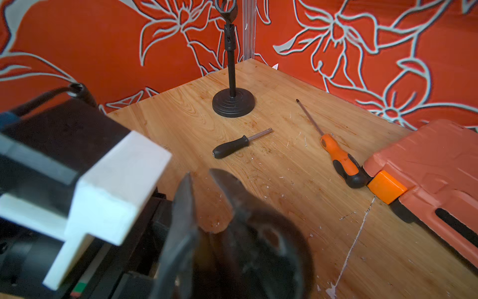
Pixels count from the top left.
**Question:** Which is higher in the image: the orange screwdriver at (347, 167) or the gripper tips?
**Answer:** The orange screwdriver at (347, 167) is higher in the image.

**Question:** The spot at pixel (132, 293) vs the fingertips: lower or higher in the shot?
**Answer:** In the shot, the spot at pixel (132, 293) appears lower than the fingertips.

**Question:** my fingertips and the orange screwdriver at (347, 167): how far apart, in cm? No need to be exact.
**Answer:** About 26 cm from the orange screwdriver at (347, 167).

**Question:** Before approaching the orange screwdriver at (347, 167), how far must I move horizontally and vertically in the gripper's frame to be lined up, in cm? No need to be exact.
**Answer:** The gripper should go 18 cm to the right and 6 cm down.

